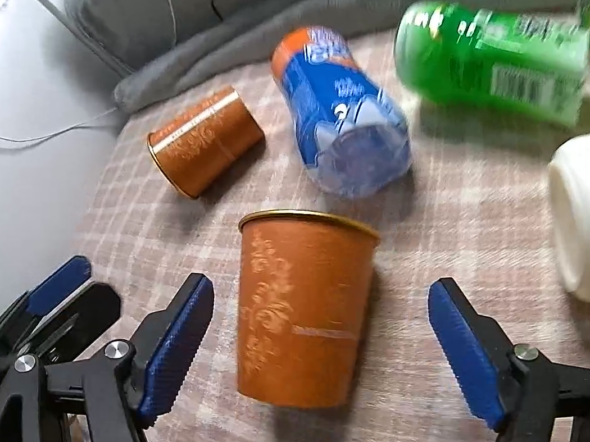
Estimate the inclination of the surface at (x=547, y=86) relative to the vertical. 31°
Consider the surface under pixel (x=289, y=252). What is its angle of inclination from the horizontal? 25°
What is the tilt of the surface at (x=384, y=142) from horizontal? 88°
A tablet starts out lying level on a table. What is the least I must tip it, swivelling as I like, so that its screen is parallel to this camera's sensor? 41°
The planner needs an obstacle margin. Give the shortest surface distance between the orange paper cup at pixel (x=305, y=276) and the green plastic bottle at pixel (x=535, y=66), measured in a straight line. 93 millimetres
